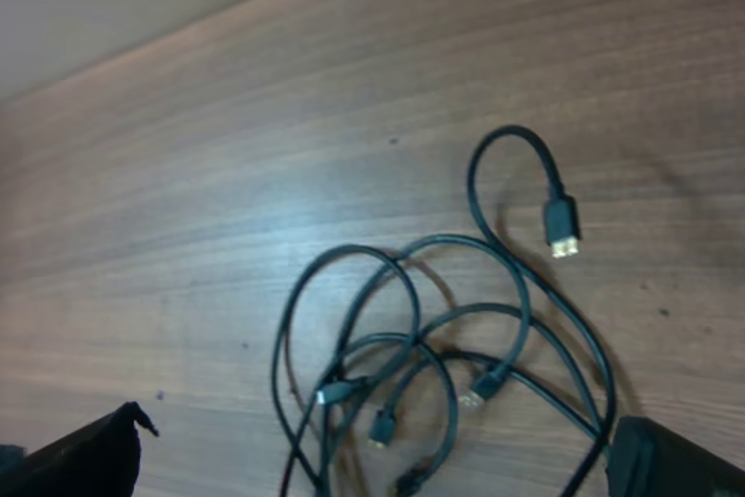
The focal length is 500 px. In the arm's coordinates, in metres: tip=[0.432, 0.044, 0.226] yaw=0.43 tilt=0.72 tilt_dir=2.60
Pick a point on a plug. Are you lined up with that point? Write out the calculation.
Plug: at (562, 228)
Where the gripper would land if it went straight down: (556, 365)
Error right in the image ~ 0.009 m
Error up in the image ~ 0.083 m
Image right, in the arm's axes = (cos(yaw), sin(yaw)) = (cos(0.43), sin(0.43)) = (0.909, 0.417)
Image up, in the arm's axes = (-sin(yaw), cos(yaw)) = (-0.417, 0.909)
Move = error right * image right + error up * image up = 0.009 * (0.909, 0.417) + 0.083 * (-0.417, 0.909) = (-0.026, 0.079) m
Target = tip + move = (0.432, 0.044) + (-0.026, 0.079) = (0.406, 0.123) m
Distance to move = sqrt((-0.026)**2 + 0.079**2) = 0.083 m
Lined up (within 0.02 m)? 0.083 >= 0.02, so no
